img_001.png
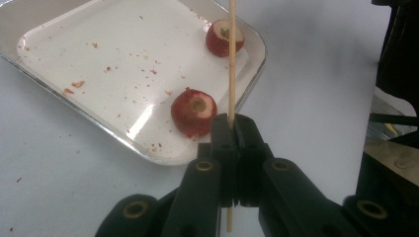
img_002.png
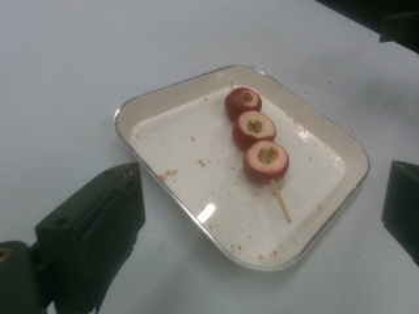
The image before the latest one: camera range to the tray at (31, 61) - 13.3 centimeters
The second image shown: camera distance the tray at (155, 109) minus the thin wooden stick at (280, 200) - 3.8 centimeters
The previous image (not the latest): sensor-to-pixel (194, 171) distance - 6.9 centimeters
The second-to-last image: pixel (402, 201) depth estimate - 28.9 centimeters
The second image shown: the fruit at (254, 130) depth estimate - 21.6 centimeters
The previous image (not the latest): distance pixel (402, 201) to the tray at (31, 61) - 43.1 centimeters
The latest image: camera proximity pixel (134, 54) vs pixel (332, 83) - pixel (134, 54)
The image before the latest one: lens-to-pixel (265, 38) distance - 22.8 centimeters
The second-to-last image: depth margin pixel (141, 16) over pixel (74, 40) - 3.1 centimeters
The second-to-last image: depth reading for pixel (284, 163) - 7.2 centimeters
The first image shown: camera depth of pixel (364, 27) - 33.0 centimeters
